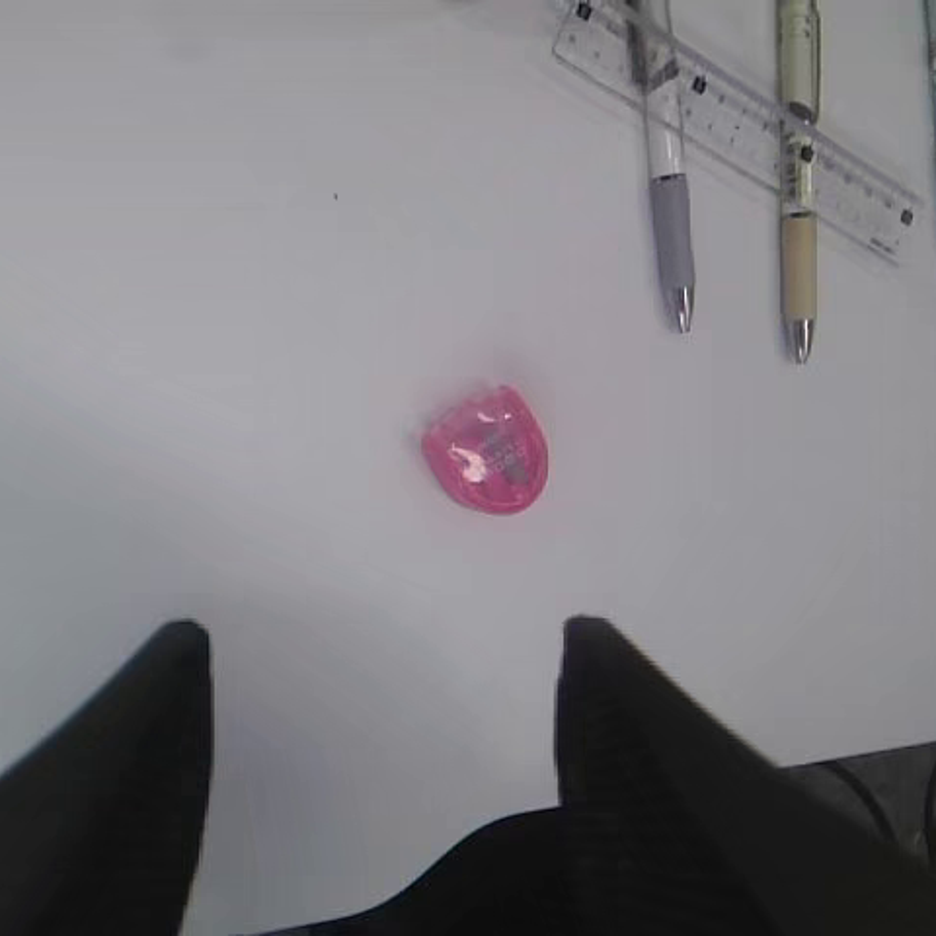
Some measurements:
[request] If the arm picks up the ruler seen at 740,119 and sets it down on the pink pencil sharpener seen at 486,451, is its sideways motion in the image leftward?
[reply] yes
[request] If each object's y is its pixel distance from the top edge of the image, which is farther from zero, the ruler seen at 740,119 or the pink pencil sharpener seen at 486,451?
[reply] the pink pencil sharpener
[request] Suppose the ruler seen at 740,119 gets carried past the pink pencil sharpener seen at 486,451 to its far side. Would it go left or right across the image?
[reply] left
[request] If the photo is trimmed a little at a time from the top, which of the ruler seen at 740,119 or the pink pencil sharpener seen at 486,451 gets cut off first?
[reply] the ruler
